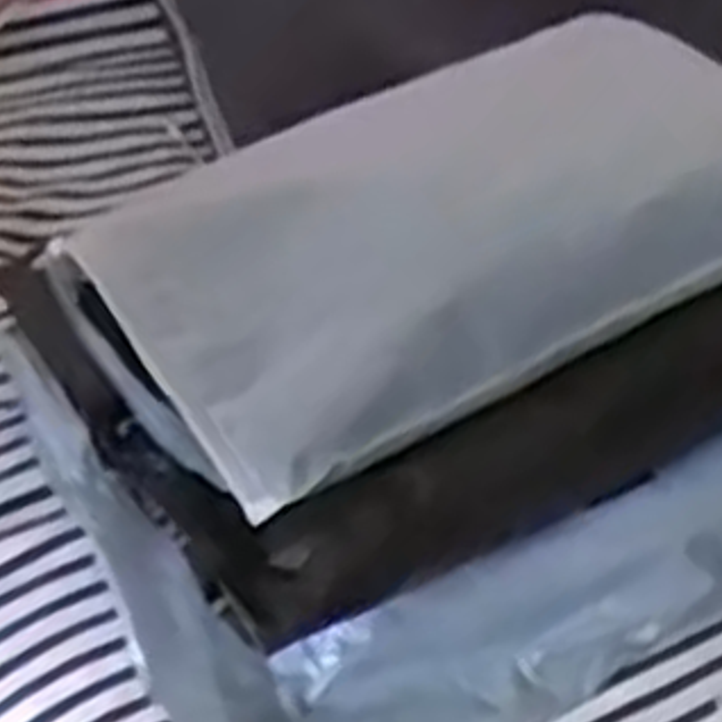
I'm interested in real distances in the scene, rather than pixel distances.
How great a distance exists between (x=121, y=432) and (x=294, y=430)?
15.7cm

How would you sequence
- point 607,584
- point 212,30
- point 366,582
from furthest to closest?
point 212,30, point 607,584, point 366,582

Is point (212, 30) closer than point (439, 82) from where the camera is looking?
No

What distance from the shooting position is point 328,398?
0.686 m

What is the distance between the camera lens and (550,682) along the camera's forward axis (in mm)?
761

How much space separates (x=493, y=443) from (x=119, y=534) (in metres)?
0.200

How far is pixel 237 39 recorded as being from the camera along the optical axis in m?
1.141

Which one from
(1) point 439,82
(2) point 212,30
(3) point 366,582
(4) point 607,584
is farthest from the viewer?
(2) point 212,30

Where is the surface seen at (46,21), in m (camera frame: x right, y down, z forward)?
(-0.229, -0.249, 1.155)

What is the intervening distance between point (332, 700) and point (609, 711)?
0.451ft

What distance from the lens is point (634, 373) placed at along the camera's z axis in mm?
763

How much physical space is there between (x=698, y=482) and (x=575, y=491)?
0.066m

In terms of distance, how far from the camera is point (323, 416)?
68.3 cm

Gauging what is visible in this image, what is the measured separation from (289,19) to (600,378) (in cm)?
50.4

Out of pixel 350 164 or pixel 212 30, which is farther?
pixel 212 30

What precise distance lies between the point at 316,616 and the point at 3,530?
0.707 ft

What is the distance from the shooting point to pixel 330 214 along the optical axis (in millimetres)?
768

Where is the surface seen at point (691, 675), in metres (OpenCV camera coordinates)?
(0.170, 0.162, 0.776)

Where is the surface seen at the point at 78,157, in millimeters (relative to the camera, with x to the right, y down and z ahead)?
(-197, -142, 1101)

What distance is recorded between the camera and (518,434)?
2.420 ft

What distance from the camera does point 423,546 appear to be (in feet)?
2.357

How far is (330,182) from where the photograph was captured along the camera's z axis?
0.785 metres

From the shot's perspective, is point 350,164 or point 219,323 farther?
point 350,164
